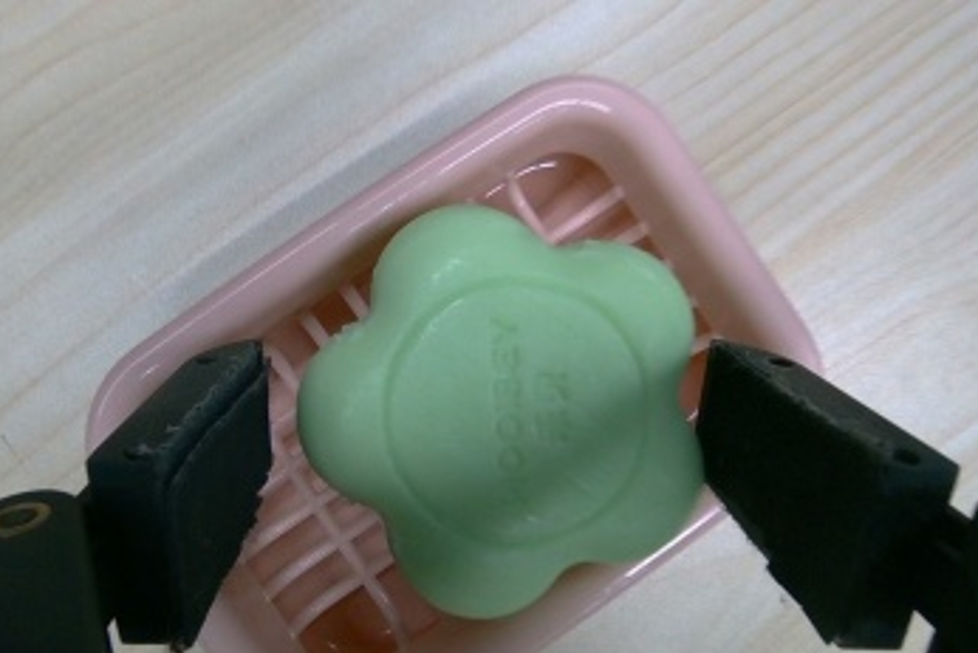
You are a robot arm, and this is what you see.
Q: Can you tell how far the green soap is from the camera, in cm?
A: ~8.9cm
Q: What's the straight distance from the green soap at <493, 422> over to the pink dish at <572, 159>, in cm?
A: ~6.4cm
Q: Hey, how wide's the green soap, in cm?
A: ~5.2cm
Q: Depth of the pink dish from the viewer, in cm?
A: ~12.5cm
